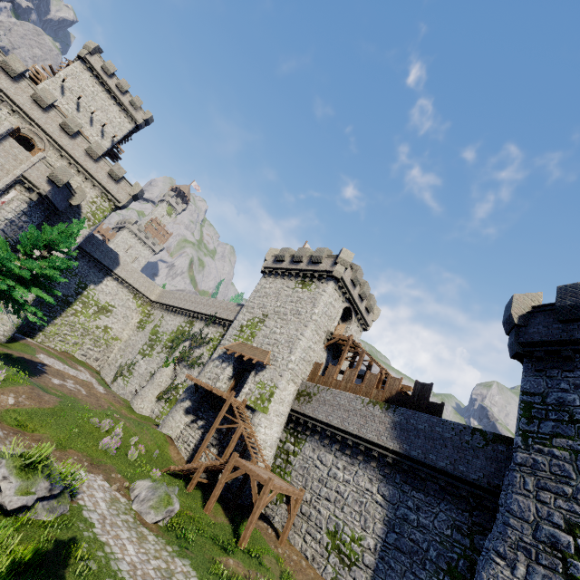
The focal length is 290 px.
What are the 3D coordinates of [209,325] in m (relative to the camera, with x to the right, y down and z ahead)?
(-10.62, 4.74, 38.41)

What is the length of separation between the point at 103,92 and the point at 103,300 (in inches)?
1240

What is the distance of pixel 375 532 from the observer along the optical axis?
51.2ft

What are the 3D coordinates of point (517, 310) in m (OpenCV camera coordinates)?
(11.61, 1.04, 14.77)

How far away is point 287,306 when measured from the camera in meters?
29.2

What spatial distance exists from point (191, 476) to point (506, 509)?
19.3 meters

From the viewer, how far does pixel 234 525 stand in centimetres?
1667

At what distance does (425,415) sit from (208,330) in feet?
91.7

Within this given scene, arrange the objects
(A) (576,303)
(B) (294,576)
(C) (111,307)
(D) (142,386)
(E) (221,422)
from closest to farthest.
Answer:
(A) (576,303), (B) (294,576), (E) (221,422), (D) (142,386), (C) (111,307)

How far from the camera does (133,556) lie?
33.0 ft

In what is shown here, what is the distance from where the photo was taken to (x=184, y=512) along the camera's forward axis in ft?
49.9

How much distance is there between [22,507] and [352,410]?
17.4m

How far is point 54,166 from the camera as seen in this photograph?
32.1 m

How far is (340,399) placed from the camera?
72.0 feet

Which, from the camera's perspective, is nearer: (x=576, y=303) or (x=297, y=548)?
(x=576, y=303)

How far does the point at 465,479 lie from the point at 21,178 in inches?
1630

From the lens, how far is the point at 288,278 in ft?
105

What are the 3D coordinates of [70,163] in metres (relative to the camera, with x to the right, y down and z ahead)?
(-24.98, -14.37, 32.97)

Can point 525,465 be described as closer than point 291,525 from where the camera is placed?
Yes

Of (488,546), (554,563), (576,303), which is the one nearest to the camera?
(554,563)

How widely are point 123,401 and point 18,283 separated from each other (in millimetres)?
19287

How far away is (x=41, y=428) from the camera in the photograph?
15516mm

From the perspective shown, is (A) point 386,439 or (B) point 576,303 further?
(A) point 386,439
